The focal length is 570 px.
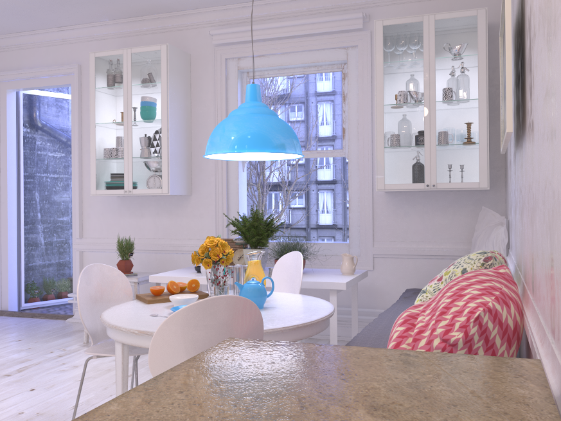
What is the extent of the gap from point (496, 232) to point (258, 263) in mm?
1881

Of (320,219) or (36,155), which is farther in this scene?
(320,219)

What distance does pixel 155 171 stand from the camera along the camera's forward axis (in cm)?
499

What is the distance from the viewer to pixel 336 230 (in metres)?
8.28

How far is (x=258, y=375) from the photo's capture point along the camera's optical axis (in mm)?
1011

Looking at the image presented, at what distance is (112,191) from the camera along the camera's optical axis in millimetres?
5142

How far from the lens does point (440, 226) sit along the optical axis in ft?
14.9

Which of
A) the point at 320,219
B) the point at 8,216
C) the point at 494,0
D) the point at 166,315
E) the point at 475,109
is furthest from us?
the point at 320,219

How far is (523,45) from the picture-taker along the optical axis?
7.02 feet

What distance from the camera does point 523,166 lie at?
2.23 meters

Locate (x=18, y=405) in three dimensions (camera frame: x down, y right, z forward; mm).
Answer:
(1122, -1511, 3349)

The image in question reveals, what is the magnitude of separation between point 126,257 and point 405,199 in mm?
2431

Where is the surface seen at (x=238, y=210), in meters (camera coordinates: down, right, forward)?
(0.00, -0.38, 5.20)

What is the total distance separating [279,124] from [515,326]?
164 cm

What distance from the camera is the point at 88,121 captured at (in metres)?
5.70

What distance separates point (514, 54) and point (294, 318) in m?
1.71

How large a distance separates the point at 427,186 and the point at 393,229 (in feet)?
2.06

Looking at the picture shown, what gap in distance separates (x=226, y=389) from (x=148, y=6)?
481 centimetres

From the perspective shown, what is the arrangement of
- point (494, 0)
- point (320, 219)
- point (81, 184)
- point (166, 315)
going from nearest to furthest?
point (166, 315) → point (494, 0) → point (81, 184) → point (320, 219)

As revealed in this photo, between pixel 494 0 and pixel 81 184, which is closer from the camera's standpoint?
pixel 494 0

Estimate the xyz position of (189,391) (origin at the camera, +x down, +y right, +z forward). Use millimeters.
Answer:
(293, -148, 934)

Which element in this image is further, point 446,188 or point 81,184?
point 81,184

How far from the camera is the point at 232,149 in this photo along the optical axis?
2.95 metres
